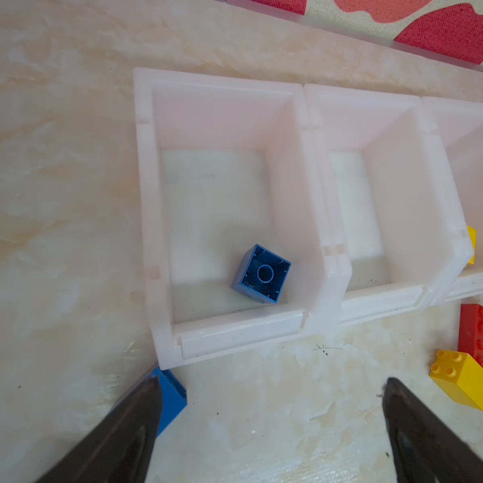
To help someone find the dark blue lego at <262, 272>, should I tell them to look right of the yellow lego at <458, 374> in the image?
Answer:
no
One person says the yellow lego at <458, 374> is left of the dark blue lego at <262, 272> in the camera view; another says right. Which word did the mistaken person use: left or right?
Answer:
left
